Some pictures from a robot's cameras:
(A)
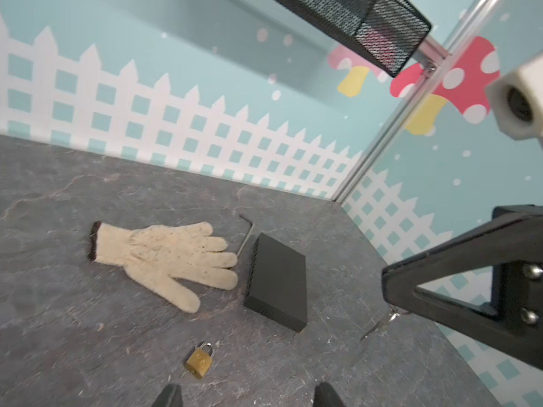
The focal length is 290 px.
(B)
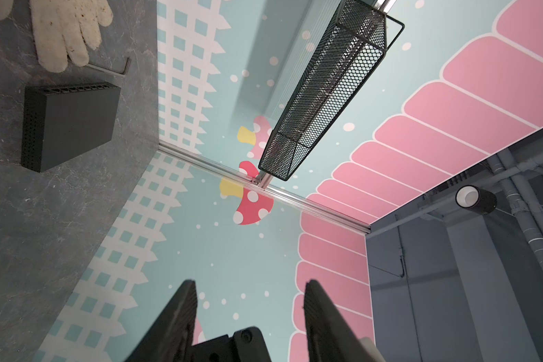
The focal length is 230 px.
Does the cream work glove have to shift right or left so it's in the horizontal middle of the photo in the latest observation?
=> Right.
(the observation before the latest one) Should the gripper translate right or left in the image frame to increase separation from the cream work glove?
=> Right.
